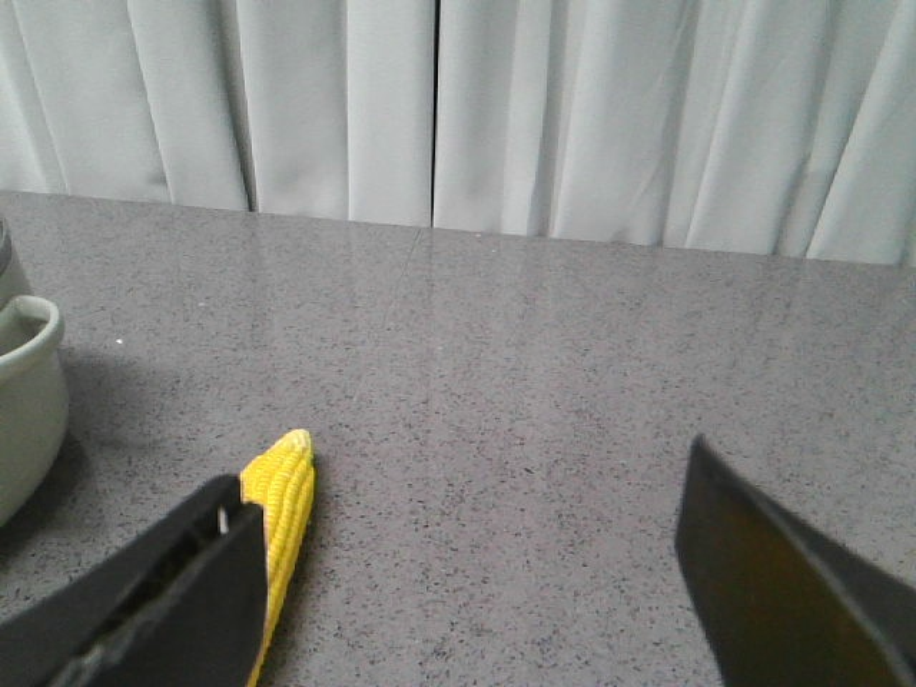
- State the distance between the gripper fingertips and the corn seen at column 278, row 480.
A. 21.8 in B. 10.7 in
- B.
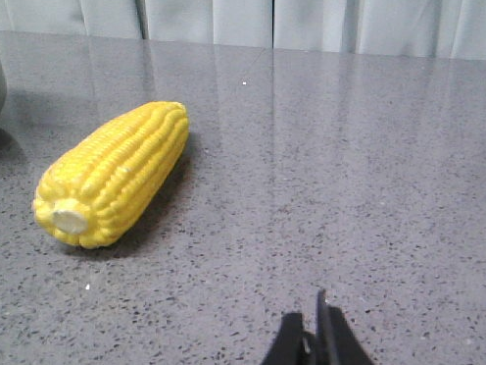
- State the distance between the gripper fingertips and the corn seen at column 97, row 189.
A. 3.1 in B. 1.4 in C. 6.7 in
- C.
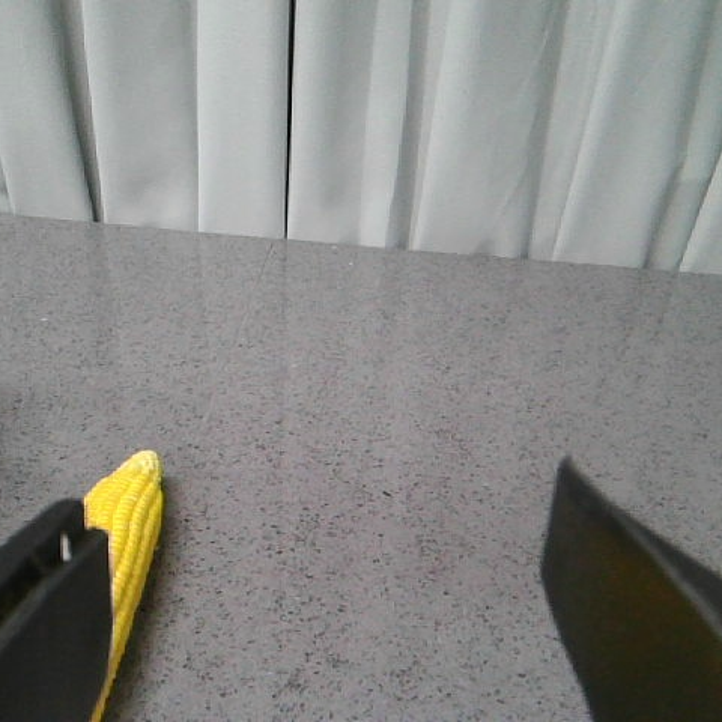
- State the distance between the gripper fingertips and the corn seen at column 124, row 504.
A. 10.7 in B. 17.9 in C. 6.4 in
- A.
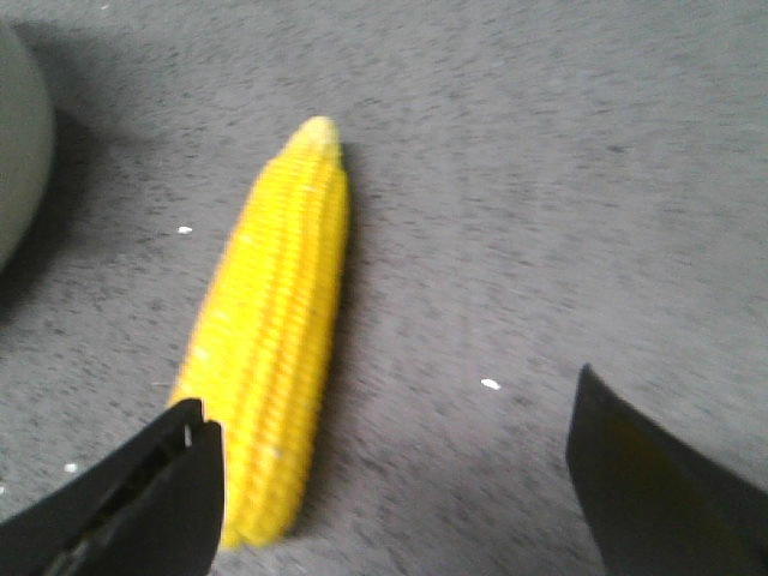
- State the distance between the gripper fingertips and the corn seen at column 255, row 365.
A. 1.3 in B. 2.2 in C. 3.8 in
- C.
